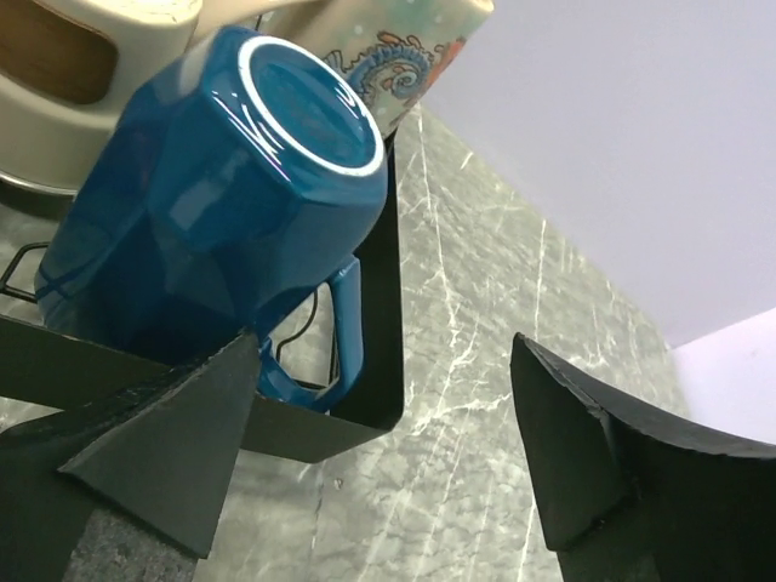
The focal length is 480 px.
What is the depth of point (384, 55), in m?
0.216
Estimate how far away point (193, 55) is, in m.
0.122
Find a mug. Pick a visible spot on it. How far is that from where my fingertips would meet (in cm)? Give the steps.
Where the fingertips would meet: at (380, 347), depth: about 14.9 cm
Mug: at (233, 193), depth: about 11.3 cm
Forward = object depth - fingertip depth = 11.3 - 14.9 = -3.6 cm
Right of the fingertips: about -3.4 cm
Down from the fingertips: about -4.1 cm
Distance = sqrt(forward^2 + right^2 + down^2) = sqrt((-3.6)^2 + (-3.4)^2 + (-4.1)^2) = 6.4 cm
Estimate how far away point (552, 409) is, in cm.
10.7
